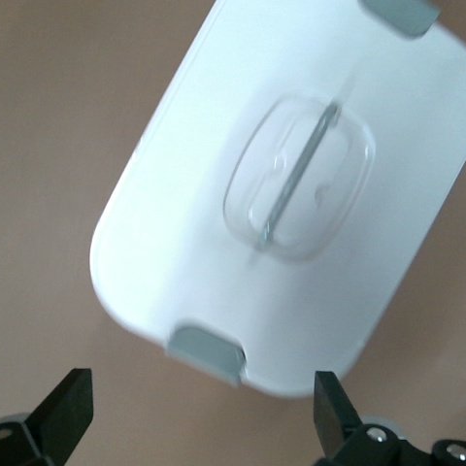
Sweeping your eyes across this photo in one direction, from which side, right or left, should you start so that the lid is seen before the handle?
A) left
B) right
A)
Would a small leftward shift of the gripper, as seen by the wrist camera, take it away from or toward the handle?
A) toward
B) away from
B)
